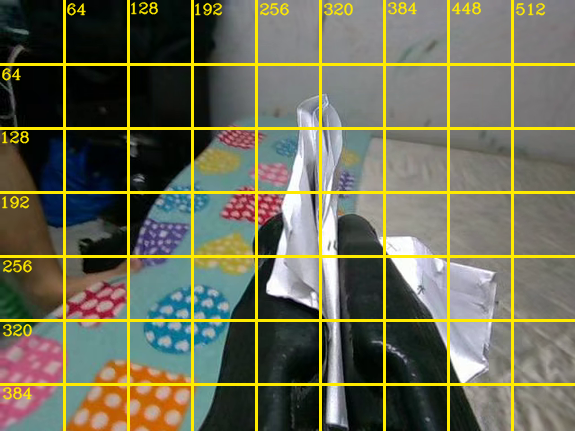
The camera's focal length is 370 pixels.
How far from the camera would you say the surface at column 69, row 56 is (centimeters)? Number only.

96.8

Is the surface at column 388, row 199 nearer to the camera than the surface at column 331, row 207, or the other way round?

surface at column 331, row 207

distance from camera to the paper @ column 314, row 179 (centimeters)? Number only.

8.7

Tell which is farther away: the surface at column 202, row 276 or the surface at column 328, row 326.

surface at column 202, row 276

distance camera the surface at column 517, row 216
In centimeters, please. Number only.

89.1

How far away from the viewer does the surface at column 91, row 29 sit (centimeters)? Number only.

91.5

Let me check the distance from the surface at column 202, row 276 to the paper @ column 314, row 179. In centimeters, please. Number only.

61.8

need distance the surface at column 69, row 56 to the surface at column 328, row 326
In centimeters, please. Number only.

115.9

